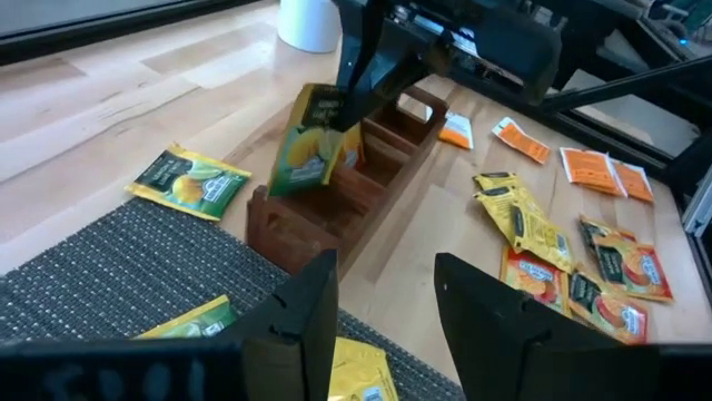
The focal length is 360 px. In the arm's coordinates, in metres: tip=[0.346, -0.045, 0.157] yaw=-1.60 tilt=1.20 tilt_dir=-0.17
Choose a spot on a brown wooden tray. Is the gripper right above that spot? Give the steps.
Brown wooden tray: pixel (333, 212)
Spot straight below the gripper: below the picture
Error right in the picture: about 0.013 m
Error up in the picture: about 0.162 m
Picture right, in the arm's axes = (cos(yaw), sin(yaw)) = (cos(-1.60), sin(-1.60)) = (-0.029, -1.000)
Picture up, in the arm's axes = (-sin(yaw), cos(yaw)) = (1.000, -0.029)
Move = error right * picture right + error up * picture up = 0.013 * (-0.029, -1.000) + 0.162 * (1.000, -0.029) = (0.162, -0.018) m
Goal = tip + move = (0.346, -0.045) + (0.162, -0.018) = (0.508, -0.063) m
Distance to move = sqrt(0.162^2 + (-0.018)^2) = 0.163 m
Lined up (within 0.02 m)? 0.163 >= 0.02, so no
